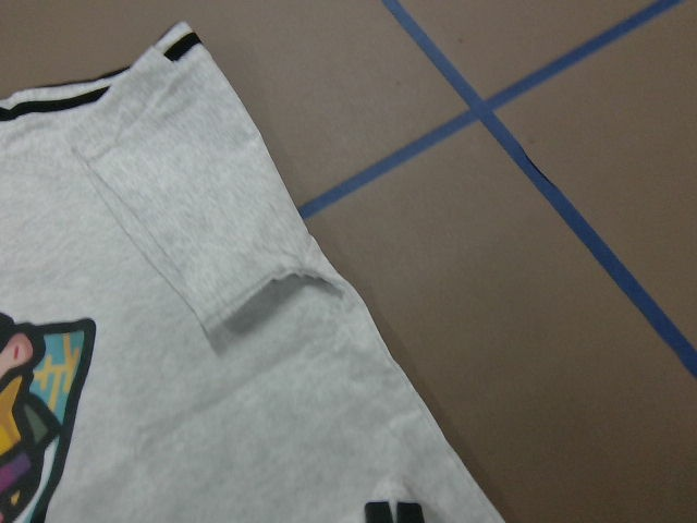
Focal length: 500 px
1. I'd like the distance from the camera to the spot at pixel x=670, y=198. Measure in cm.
Depth: 28.8 cm.
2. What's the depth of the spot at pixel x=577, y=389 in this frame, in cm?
Estimated at 25.9 cm.
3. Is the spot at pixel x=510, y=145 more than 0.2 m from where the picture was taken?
Yes.
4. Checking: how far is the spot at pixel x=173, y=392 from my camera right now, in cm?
29.2 cm or so.
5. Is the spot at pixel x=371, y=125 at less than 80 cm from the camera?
Yes.
